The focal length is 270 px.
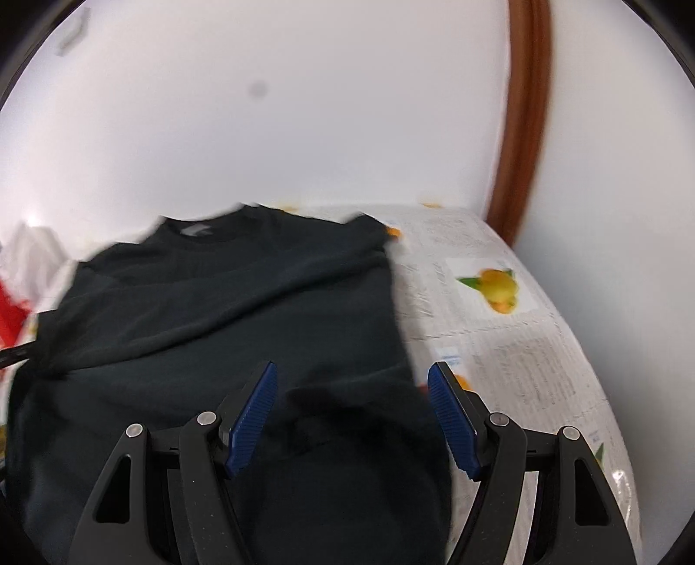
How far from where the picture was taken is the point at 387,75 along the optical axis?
0.294 meters

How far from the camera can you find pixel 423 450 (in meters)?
0.151

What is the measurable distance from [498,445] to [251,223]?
37.9cm

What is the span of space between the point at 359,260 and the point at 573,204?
345mm

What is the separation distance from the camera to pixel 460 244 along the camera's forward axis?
1.085 feet

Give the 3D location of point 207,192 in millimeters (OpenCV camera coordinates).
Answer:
(-247, -184, 385)

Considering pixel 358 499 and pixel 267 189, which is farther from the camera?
pixel 267 189

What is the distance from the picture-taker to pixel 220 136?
1.071 ft

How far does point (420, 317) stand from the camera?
24.3 centimetres

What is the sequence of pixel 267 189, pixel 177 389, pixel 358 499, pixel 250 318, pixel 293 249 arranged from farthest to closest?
pixel 267 189, pixel 293 249, pixel 250 318, pixel 177 389, pixel 358 499

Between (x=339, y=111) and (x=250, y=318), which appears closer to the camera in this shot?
(x=250, y=318)

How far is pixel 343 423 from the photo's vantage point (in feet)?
0.525

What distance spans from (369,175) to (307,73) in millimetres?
202

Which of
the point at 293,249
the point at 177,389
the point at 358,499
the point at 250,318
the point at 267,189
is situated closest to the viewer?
the point at 358,499

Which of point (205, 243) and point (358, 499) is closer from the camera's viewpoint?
point (358, 499)

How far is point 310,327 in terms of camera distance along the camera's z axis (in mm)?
235

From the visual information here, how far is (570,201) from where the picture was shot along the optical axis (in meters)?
0.288

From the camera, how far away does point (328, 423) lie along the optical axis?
6.29 inches

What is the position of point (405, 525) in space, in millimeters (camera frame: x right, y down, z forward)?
(34, 142, 122)

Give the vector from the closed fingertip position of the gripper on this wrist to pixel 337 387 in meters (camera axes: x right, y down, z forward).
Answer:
(-0.010, 0.018, 0.031)

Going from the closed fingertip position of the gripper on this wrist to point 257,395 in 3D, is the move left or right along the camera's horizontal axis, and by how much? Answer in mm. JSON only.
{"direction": "left", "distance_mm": 35}

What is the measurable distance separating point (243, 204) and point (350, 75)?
27.6 centimetres

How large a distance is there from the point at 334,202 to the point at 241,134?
198 mm

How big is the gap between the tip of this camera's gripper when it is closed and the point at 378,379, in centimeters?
4.2

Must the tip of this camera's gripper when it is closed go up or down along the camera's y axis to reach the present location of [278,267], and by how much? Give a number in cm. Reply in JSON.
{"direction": "up", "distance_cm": 7.3}

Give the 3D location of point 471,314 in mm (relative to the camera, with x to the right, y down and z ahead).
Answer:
(118, 14, 245)

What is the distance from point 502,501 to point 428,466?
0.120 metres
